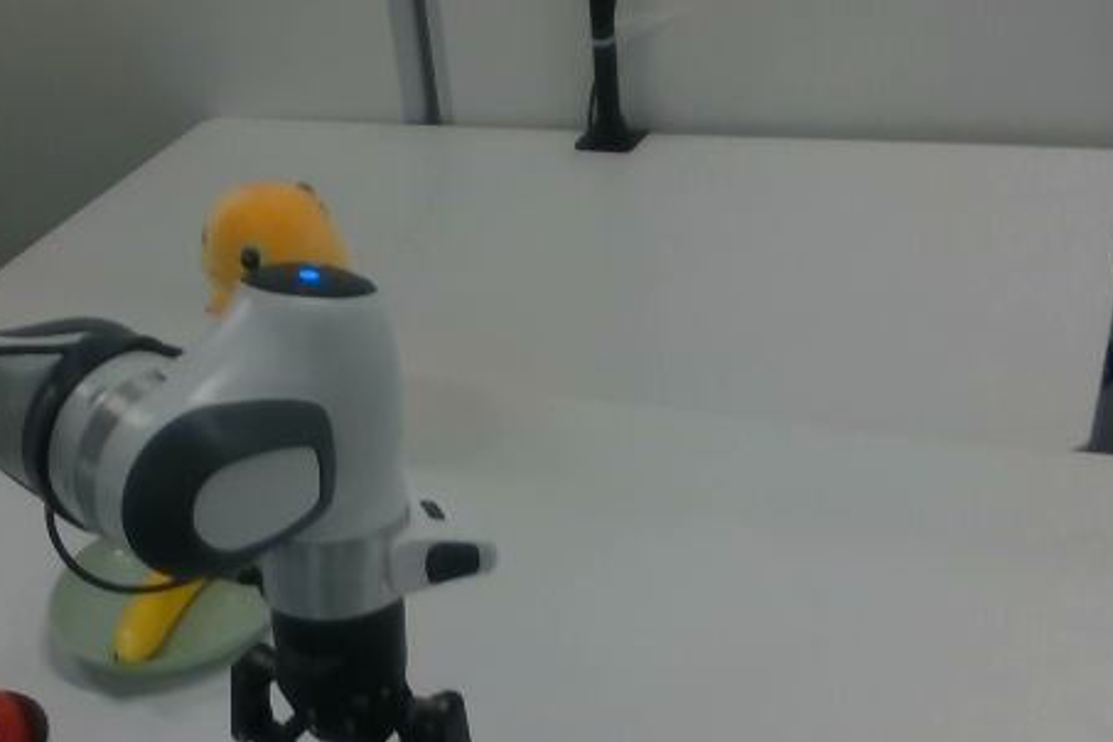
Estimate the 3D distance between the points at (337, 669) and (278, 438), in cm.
16.6
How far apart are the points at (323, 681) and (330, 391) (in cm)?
17.5
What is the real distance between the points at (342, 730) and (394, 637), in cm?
7.5
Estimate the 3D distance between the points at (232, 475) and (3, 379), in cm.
13.9
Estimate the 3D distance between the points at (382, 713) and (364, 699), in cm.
1.3
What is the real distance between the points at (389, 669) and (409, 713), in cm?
3.1
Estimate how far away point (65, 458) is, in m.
0.713
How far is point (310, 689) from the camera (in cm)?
81.3
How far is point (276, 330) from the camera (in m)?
0.710
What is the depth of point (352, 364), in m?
0.727
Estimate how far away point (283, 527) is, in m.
0.712
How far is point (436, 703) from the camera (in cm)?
82.4
